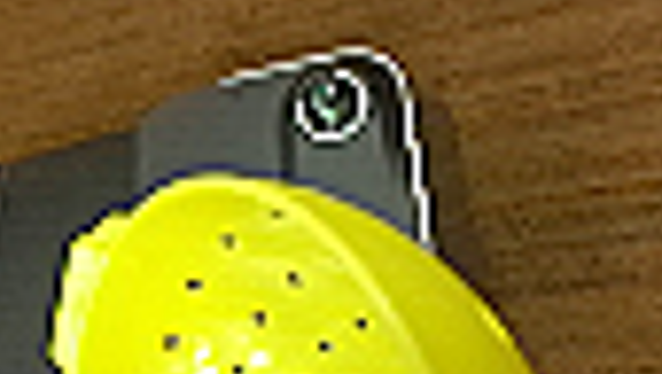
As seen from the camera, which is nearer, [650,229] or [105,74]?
[650,229]

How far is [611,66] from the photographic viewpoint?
2.371ft

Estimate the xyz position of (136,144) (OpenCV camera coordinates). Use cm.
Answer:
(-17.4, -3.7, 65.6)

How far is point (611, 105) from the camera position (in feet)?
2.368

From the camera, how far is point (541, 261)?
2.318 feet

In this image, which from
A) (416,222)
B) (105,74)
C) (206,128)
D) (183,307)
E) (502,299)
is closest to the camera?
(183,307)

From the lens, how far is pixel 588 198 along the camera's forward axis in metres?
0.727

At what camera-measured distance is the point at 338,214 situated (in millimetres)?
168

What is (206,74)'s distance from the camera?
0.876m

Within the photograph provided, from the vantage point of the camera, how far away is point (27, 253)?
64.6cm

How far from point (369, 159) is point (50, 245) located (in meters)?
0.312

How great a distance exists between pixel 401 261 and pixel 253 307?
5.4cm

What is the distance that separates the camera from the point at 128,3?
0.991 meters

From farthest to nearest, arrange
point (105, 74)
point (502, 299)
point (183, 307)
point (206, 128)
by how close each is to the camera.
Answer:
point (105, 74), point (502, 299), point (206, 128), point (183, 307)

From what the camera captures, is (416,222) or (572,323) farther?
(572,323)

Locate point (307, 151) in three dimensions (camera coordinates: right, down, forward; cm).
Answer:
(-1.6, -2.5, 53.1)

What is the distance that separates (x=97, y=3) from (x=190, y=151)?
521 mm

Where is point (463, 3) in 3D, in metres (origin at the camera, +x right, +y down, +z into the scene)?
(0.154, -0.210, 0.824)

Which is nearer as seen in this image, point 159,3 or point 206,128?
point 206,128

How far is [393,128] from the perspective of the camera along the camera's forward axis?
51.4 cm

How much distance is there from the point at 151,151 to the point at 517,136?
38.7 centimetres

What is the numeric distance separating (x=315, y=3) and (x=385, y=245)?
0.751 m

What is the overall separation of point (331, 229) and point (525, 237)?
1.957 feet
